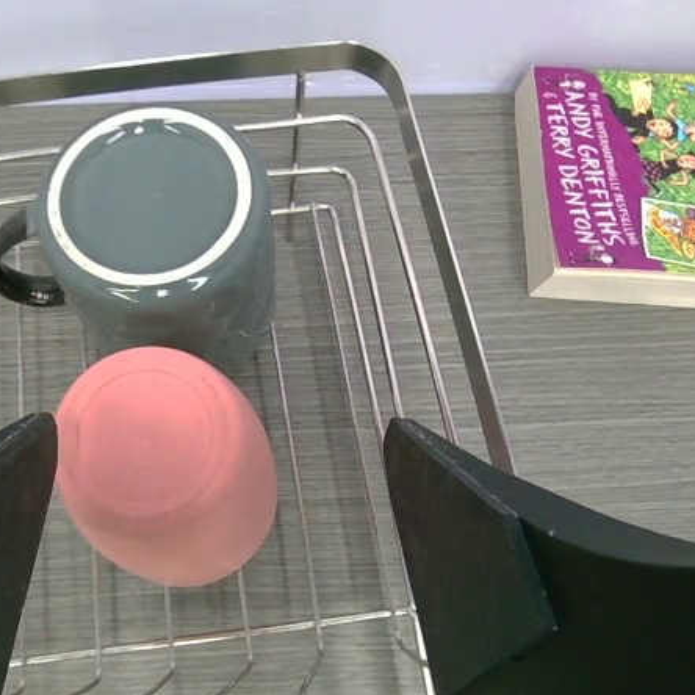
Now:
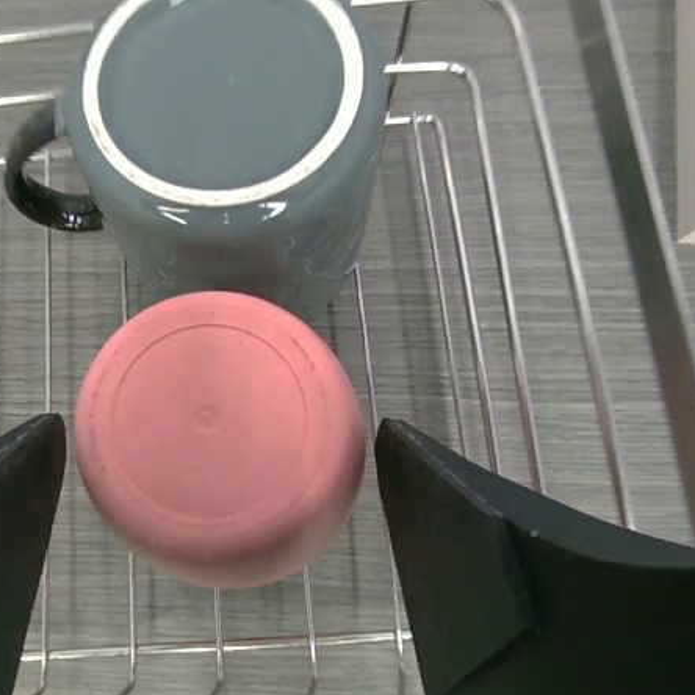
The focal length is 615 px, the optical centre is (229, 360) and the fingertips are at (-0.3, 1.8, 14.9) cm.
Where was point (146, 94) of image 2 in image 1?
[95, 206]
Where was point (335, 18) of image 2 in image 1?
[229, 147]
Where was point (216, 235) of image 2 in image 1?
[152, 306]
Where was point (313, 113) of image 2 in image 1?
[217, 214]
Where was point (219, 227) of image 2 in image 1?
[154, 300]
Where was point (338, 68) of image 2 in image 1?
[233, 182]
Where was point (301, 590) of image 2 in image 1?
[238, 594]
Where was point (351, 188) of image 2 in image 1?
[251, 266]
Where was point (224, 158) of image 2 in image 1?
[154, 250]
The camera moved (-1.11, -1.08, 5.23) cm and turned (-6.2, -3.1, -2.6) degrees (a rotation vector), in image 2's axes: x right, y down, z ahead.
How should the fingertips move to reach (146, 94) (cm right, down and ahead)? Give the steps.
Match in image 1: (95, 206)
Lens distortion: small
Corrected for the turn = (95, 206) rotated by (6.2, 3.1, 2.6) degrees = (134, 130)
Parallax in y = 130 - 94 = 36 px
Pixels from centre = 130 - 360 = -230 px
Depth = (focal length · move down - pixels from centre · move ahead) / parallax = (615 · (-1.08) - (-230) · 5.23) / 36 = (-664.2 - (-1202.9)) / 36 = 538.7 / 36 = 15.0 cm
Right of the camera = (x - centre x) · depth / focal length = (146 - 229) · 15.0 / 615 = -2.0 cm
Down from the camera = (y - centre y) · depth / focal length = (94 - 360) · 15.0 / 615 = -6.5 cm
Offset = (right, down, depth) - fingertips = (-2.0, -6.5, 15.0) - (-0.3, 1.8, 14.9) = (-1.7, -8.3, 0.1) cm
Between the fingers? no
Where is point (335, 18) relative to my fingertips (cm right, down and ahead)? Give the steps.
Match in image 1: (229, 147)
Lens distortion: small
Corrected for the turn = (229, 147) rotated by (6.2, 3.1, 2.6) degrees = (275, 70)
Parallax in x = 275 - 335 = -60 px
Pixels from centre = 275 - 229 = 46 px
Depth = (focal length · move right - pixels from centre · move ahead) / parallax = (615 · (-1.11) - 46 · 5.23) / (-60) = (-682.65 - 240.58) / (-60) = -923.23 / (-60) = 15.4 cm
Right of the camera = (x - centre x) · depth / focal length = (335 - 229) · 15.4 / 615 = 2.7 cm
Down from the camera = (y - centre y) · depth / focal length = (18 - 360) · 15.4 / 615 = -8.6 cm
Offset = (right, down, depth) - fingertips = (2.7, -8.6, 15.4) - (-0.3, 1.8, 14.9) = (3.0, -10.4, 0.5) cm
Between the fingers? no
